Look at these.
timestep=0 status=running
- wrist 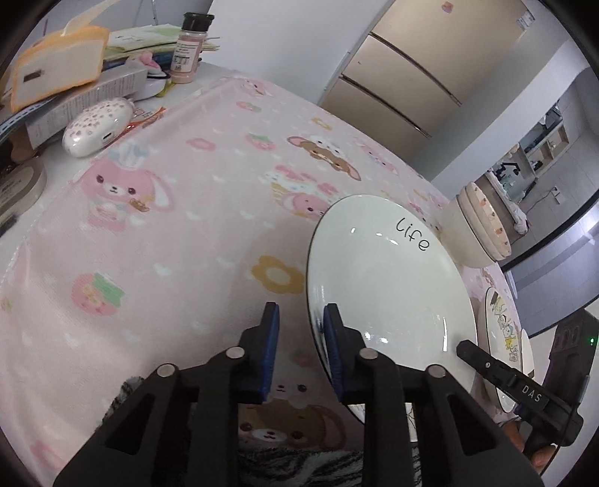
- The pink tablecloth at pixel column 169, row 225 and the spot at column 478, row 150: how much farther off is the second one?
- The gap is 769 millimeters.
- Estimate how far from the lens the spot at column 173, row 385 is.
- The depth is 58 millimeters.
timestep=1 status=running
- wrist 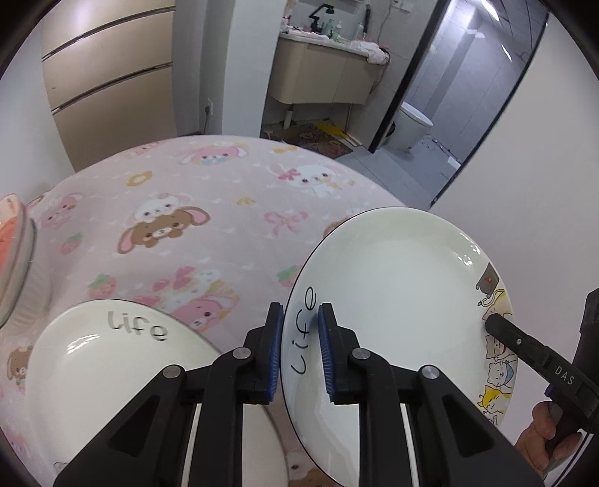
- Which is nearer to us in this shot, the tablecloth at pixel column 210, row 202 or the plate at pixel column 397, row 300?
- It looks like the plate is nearer.
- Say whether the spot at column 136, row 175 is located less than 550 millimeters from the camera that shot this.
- yes
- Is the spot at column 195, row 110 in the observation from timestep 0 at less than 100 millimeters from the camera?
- no
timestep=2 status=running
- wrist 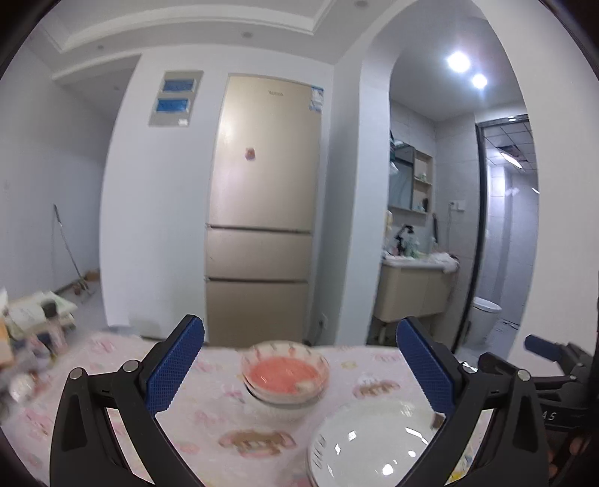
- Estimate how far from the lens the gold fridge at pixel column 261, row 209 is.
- It's about 1060 millimeters away.
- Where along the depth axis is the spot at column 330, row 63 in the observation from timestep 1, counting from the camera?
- The camera is 980 millimeters from the spot at column 330, row 63 in the observation from timestep 1.
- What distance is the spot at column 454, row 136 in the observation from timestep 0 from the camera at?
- Its depth is about 1018 millimeters.
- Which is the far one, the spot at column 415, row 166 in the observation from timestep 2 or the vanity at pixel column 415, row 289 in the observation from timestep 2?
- Farther: the spot at column 415, row 166 in the observation from timestep 2
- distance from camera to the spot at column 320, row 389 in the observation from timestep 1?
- Close to 106 millimeters.
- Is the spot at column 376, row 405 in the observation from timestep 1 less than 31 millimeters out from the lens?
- no
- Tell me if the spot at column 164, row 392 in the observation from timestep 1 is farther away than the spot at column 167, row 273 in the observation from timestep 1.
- no
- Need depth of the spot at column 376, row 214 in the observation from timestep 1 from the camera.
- Roughly 156 millimeters.
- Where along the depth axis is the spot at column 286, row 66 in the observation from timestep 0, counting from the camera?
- That's 1106 millimeters.
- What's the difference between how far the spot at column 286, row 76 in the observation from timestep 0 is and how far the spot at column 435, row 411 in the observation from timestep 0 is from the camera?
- The spot at column 286, row 76 in the observation from timestep 0 sits 1121 millimeters further back.
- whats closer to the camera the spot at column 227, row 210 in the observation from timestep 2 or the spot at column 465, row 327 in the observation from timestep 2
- The spot at column 227, row 210 in the observation from timestep 2 sits closer.
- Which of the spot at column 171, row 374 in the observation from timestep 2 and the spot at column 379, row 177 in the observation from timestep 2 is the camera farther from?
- It's the spot at column 379, row 177 in the observation from timestep 2.
